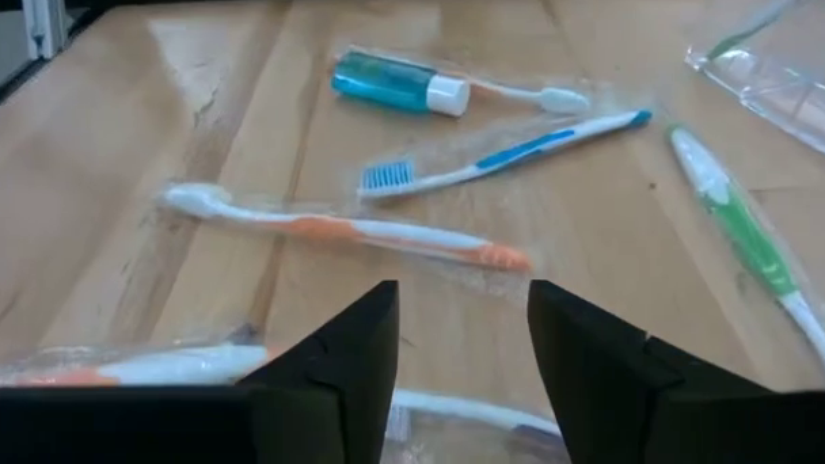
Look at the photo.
The in-plane displacement between the gripper axis and the teal toothpaste tube at (x=396, y=83) amounts to 2.7 cm to the left and 4.2 cm up.
Projected onto the approach axis, the distance from the fingertips to the teal toothpaste tube at (x=396, y=83) comes to 19.6 cm.
